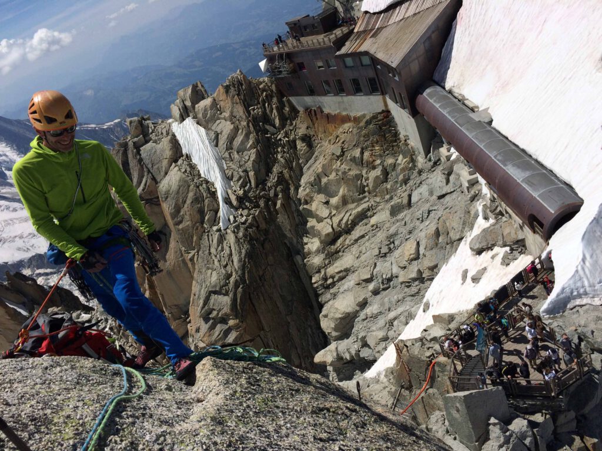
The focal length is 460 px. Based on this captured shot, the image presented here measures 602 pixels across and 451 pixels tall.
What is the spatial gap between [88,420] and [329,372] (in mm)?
28128

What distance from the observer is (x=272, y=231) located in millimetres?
40125

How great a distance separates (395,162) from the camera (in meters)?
33.7

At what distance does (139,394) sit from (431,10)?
97.8ft

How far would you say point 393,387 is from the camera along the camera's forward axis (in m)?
18.2

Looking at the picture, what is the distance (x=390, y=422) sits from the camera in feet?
26.4

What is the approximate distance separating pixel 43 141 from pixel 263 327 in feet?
107

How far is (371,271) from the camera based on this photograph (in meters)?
31.7

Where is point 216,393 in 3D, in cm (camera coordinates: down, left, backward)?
(246, 124, -670)

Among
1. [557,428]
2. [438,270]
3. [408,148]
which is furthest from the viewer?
[408,148]

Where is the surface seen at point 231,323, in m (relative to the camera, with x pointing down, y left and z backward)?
(8.09, 5.76, -37.97)

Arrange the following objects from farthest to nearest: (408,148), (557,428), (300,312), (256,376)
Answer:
(300,312), (408,148), (557,428), (256,376)

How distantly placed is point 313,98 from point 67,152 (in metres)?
34.4

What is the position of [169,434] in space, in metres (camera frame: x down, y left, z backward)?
(2.55, 1.61, -5.60)

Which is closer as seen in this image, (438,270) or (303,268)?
(438,270)

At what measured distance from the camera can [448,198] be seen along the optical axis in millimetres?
27938

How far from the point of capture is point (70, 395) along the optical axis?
597 cm

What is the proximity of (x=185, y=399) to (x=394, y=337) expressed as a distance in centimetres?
2173

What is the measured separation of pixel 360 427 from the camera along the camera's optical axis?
6934 millimetres

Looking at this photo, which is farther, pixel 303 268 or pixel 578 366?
pixel 303 268

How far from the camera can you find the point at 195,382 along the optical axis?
24.1 ft

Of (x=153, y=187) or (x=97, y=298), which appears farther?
(x=153, y=187)

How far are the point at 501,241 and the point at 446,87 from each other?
36.3 ft
